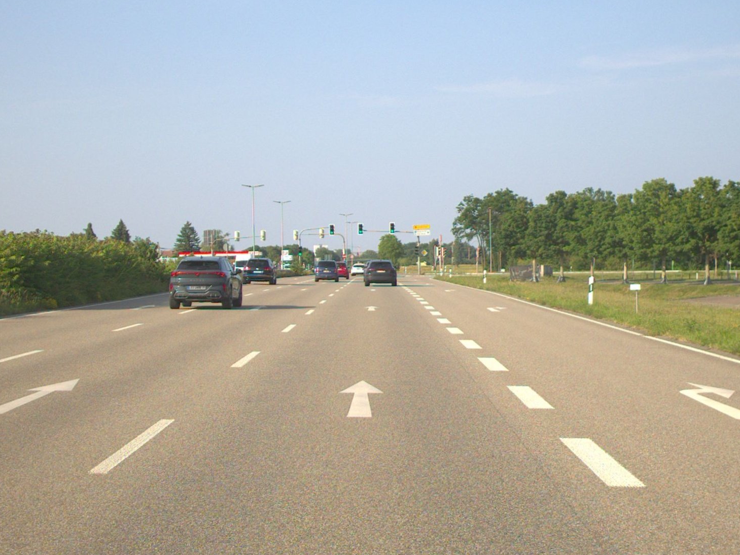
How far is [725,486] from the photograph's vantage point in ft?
38.5

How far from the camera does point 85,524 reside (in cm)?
995

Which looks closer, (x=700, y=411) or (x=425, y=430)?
(x=425, y=430)

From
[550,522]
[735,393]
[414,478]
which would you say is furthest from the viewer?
[735,393]

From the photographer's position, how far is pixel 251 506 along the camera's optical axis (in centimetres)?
1078

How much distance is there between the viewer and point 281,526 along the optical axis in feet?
32.8

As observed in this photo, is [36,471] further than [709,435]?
No

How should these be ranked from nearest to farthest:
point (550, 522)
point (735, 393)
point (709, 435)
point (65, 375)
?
point (550, 522) < point (709, 435) < point (735, 393) < point (65, 375)

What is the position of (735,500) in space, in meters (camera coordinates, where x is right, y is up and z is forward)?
(2.33, -1.41, 11.08)

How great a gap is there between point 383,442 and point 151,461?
2.29m

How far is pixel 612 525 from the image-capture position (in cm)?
1010

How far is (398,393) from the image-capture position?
63.9ft

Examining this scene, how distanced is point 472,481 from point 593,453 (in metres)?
2.14

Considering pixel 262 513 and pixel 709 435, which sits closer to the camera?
pixel 262 513

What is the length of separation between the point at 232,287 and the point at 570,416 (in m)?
33.6

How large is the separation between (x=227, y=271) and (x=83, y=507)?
39841mm

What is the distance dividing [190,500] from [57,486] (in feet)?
3.70

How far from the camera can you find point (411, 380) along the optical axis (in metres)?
21.7

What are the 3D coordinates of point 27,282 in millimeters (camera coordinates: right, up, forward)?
(-9811, -146, 49911)

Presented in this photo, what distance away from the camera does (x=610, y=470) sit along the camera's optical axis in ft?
41.3

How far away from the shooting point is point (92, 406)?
17.8 meters

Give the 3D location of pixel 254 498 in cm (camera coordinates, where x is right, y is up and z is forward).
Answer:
(-75, -143, 1129)

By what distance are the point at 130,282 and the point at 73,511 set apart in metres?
52.2
